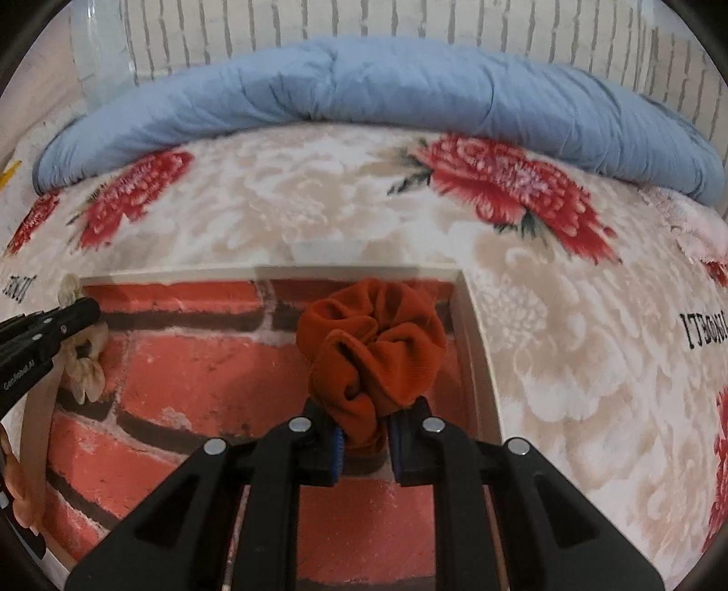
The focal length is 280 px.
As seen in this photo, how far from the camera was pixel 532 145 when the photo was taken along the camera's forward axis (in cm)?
34.5

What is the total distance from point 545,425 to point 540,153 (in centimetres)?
44.0

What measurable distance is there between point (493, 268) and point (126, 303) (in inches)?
11.72

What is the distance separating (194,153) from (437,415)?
49.6cm

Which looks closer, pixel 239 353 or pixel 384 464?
pixel 384 464

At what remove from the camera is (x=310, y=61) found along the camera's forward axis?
0.32 metres

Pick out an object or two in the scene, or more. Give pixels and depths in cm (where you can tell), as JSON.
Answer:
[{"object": "white brick-pattern wall", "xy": [364, 22]}, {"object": "rust-orange scrunchie", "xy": [377, 336], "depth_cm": 9.7}]

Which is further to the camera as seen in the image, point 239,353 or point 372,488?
point 239,353

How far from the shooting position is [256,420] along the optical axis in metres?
0.13

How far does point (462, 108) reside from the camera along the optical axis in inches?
12.77

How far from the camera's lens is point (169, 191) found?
0.28 m

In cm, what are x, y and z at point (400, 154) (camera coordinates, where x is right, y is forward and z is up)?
(4.4, 31.5, 17.9)

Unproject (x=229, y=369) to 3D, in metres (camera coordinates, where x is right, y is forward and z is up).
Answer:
(-0.080, 0.148, -0.042)

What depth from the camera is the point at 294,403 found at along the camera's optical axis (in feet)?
0.46

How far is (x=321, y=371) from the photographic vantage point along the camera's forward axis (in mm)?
83

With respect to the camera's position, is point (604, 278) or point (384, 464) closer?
point (384, 464)

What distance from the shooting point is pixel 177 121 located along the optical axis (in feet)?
1.10

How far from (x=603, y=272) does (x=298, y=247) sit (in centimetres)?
28.1
